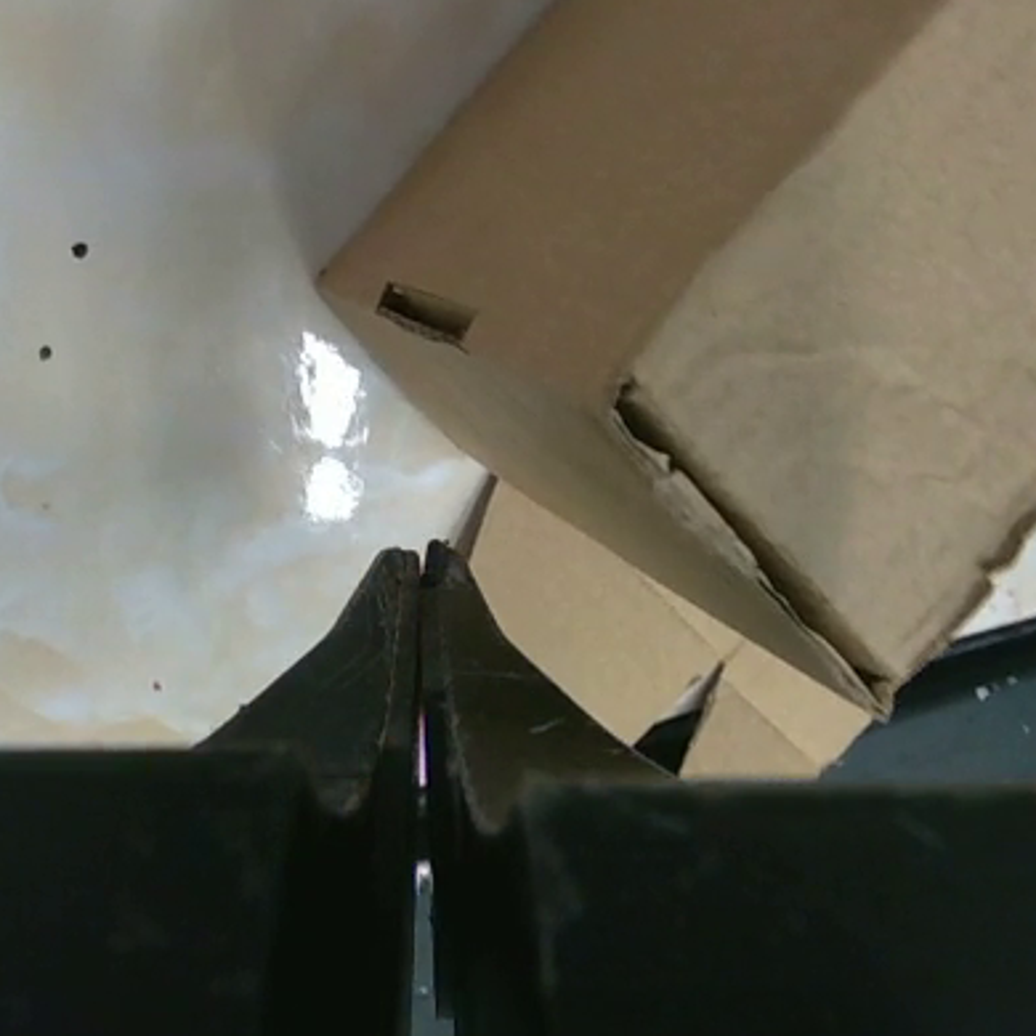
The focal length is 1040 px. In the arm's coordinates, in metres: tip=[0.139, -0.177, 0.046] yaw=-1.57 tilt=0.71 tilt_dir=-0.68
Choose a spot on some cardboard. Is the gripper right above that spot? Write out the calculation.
Cardboard: at (806, 253)
Going straight down, the gripper lands at: (323, 488)
Offset right in the picture ≈ 0.007 m
Offset up in the picture ≈ 0.054 m
Picture right, in the arm's axes = (cos(yaw), sin(yaw)) = (cos(-1.57), sin(-1.57)) = (0.001, -1.000)
Picture up, in the arm's axes = (-sin(yaw), cos(yaw)) = (1.000, 0.001)
Move = offset right × picture right + offset up × picture up = 0.007 × (0.001, -1.000) + 0.054 × (1.000, 0.001) = (0.054, -0.007) m
New position = tip + move = (0.139, -0.177) + (0.054, -0.007) = (0.193, -0.184) m
Distance to move = √(0.054² + (-0.007)²) = 0.054 m
Lined up (within 0.02 m)? 0.054 ≥ 0.02, so no
